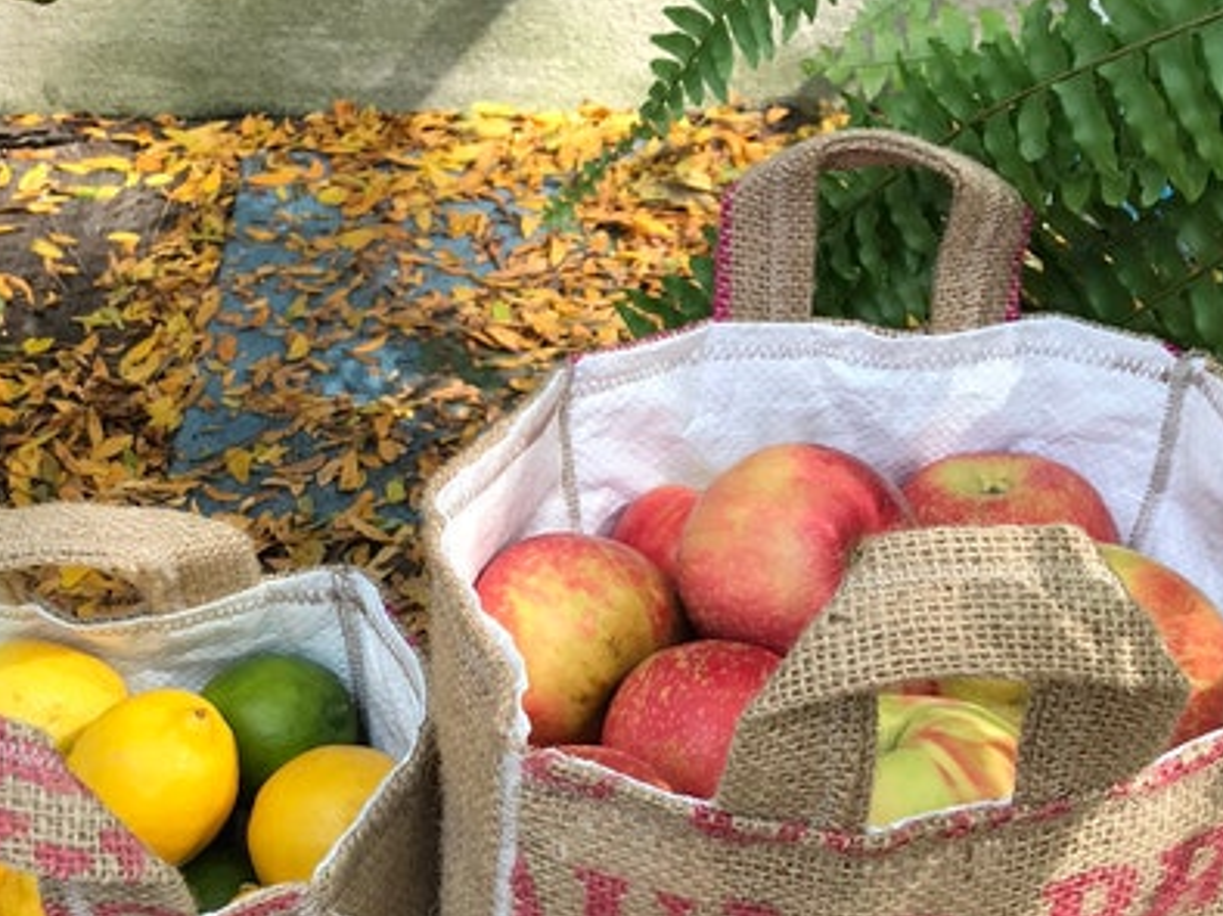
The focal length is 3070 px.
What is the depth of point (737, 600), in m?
1.070
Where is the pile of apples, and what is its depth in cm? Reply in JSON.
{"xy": [755, 591], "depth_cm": 106.5}
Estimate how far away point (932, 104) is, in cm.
117.8
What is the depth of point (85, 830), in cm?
93.6
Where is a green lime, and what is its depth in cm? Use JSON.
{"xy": [280, 712], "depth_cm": 111.9}
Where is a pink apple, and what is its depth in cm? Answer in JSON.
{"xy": [777, 538], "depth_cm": 106.3}
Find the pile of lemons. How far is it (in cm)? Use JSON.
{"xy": [162, 774], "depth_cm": 107.0}
